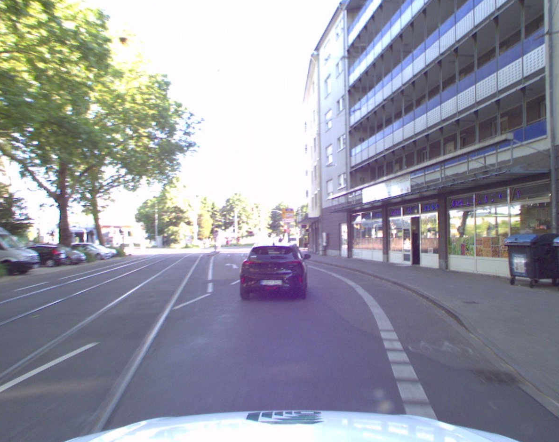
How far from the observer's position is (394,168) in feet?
79.8

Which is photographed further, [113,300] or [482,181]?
[482,181]

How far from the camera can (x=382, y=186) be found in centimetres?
2231

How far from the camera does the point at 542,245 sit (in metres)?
12.1

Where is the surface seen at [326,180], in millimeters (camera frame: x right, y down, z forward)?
(3905, -3245, 38104)

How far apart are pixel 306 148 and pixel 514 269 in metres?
45.5

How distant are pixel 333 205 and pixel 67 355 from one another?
30908 millimetres

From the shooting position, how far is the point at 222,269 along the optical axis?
950 inches

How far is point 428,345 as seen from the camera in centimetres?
664

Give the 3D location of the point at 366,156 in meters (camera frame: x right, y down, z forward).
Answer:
(5.43, -3.88, 28.51)

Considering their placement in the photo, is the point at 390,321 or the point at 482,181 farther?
the point at 482,181

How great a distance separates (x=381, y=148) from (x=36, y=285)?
18706 millimetres

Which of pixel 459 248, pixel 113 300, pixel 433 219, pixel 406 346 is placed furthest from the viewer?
pixel 433 219

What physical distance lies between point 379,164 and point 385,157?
2.69 metres

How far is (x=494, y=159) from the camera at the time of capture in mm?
15553

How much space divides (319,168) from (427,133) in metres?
20.0

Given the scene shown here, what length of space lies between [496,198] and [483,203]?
7.77 ft

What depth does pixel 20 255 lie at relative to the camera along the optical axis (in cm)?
2288

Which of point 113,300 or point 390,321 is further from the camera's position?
point 113,300

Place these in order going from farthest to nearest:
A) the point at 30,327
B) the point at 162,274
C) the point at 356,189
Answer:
the point at 356,189, the point at 162,274, the point at 30,327

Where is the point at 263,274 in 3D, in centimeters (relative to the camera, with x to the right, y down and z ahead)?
(-39, 129, 1101)

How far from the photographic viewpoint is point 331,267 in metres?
25.8

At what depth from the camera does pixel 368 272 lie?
20.1m
